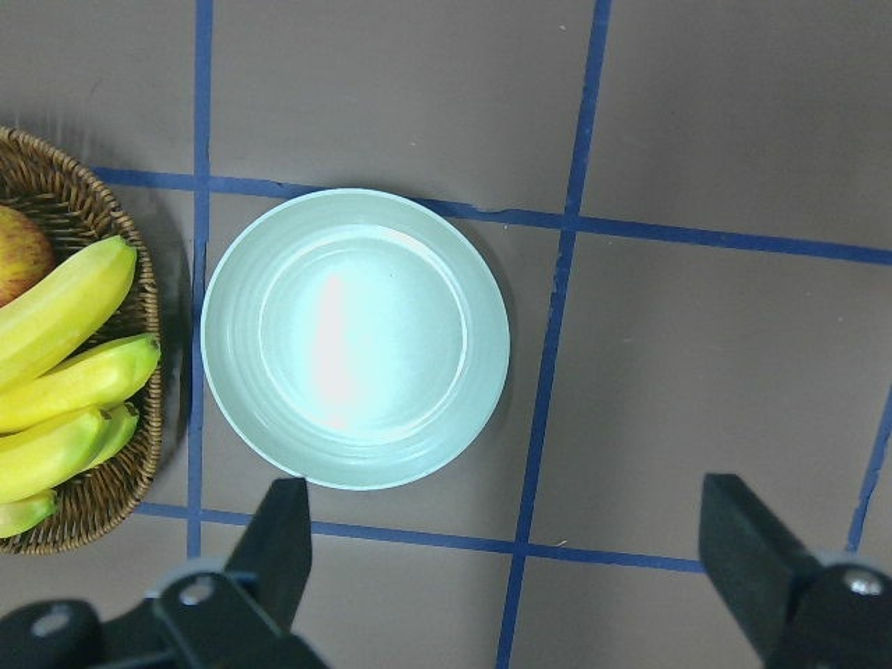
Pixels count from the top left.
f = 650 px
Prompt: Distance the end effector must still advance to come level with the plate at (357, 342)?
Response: ~27.4 cm

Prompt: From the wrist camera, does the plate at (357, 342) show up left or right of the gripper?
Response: left

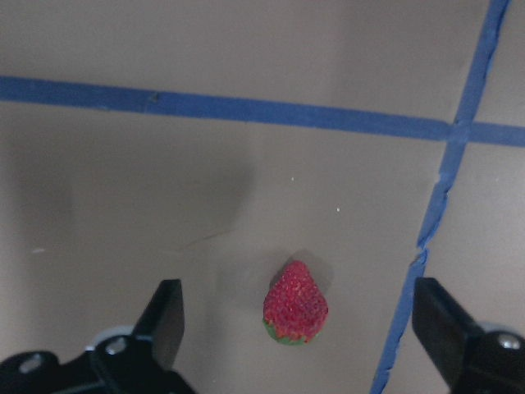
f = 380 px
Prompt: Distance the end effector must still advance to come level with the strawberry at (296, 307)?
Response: ~1.6 cm

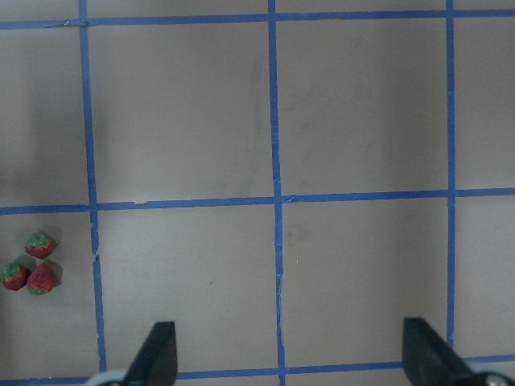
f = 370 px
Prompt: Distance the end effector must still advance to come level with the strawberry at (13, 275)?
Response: ~29.5 cm

